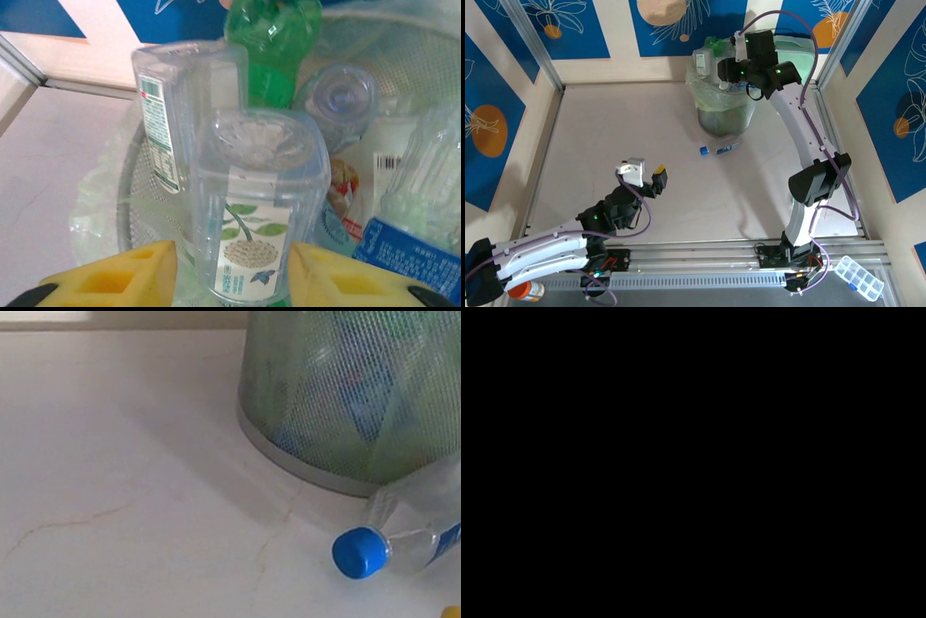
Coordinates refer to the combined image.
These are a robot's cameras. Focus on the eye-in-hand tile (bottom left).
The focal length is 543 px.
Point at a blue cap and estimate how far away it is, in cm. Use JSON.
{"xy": [359, 554], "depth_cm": 33.3}
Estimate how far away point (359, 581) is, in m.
0.366
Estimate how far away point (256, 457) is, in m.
0.462
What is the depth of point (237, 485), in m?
0.429
